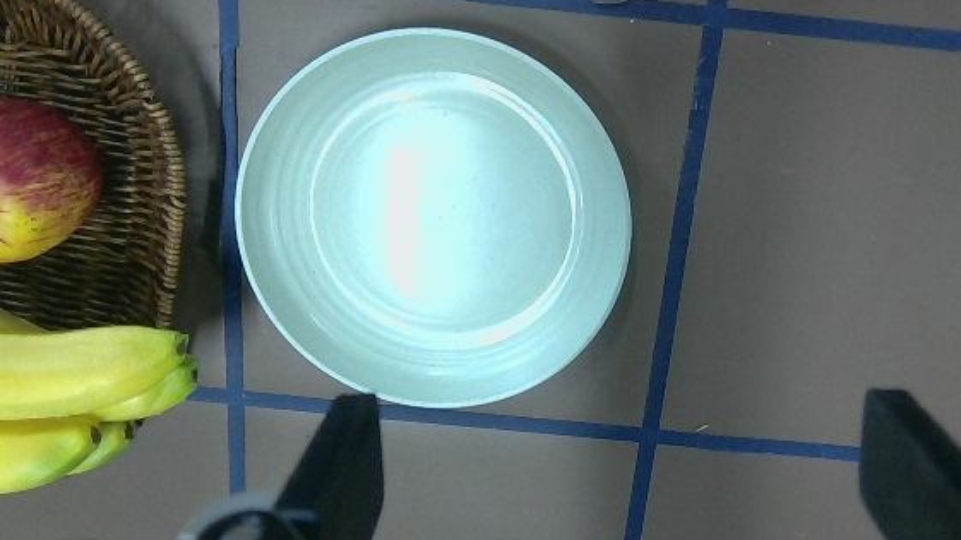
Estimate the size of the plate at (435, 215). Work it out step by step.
True span ~ 19.7 cm
Opposite edges: (235, 217), (629, 217)
Span in pixels = 629 - 235 = 394 px
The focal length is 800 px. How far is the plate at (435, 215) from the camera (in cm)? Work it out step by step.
Distance from the camera = focal length * true span / span in pixels = 800 * 19.7 / 394 = 40.0 cm
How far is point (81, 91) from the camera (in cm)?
39.9
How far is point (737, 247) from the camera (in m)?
0.430
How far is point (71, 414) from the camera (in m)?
0.357
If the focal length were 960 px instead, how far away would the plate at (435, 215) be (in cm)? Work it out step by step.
Distance from the camera = focal length * true span / span in pixels = 960 * 19.7 / 394 = 48.0 cm
